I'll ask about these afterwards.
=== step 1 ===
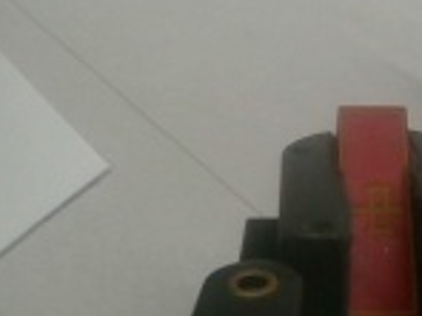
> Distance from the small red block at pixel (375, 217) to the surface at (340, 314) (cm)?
Around 2 centimeters
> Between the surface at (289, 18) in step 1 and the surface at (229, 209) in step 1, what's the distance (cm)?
Around 9 centimeters
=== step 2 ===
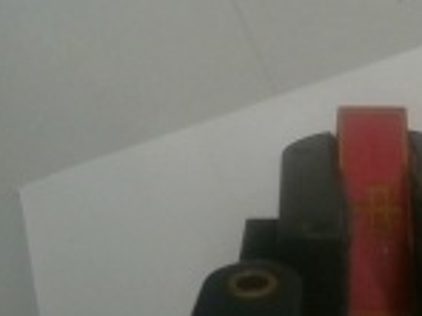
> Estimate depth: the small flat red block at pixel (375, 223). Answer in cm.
Around 9 centimeters
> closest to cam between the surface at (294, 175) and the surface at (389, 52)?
The surface at (294, 175)
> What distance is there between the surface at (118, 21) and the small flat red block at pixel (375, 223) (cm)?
Around 14 centimeters
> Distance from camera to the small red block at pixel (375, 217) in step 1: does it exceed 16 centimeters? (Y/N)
N
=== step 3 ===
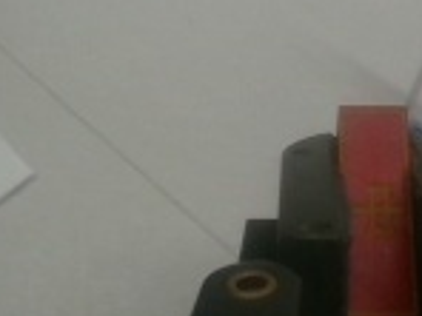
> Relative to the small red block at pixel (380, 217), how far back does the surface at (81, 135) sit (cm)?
Around 12 centimeters
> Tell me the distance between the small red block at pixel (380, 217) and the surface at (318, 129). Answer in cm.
Around 11 centimeters
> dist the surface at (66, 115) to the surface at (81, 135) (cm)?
Around 1 centimeter
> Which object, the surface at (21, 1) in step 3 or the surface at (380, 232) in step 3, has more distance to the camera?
The surface at (21, 1) in step 3
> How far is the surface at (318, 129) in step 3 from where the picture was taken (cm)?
Around 20 centimeters
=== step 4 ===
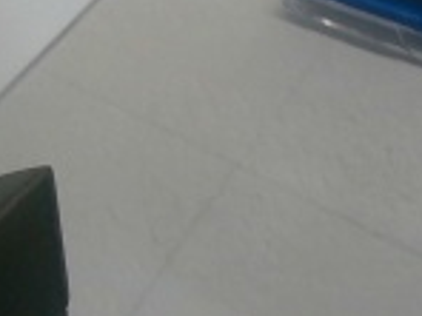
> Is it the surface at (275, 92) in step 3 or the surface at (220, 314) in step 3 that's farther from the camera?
The surface at (275, 92) in step 3
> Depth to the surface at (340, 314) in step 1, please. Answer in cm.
Around 8 centimeters
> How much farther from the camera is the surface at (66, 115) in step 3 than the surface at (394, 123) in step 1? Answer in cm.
12 centimeters
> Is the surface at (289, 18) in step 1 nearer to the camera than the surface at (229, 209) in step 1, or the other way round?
The surface at (229, 209) in step 1
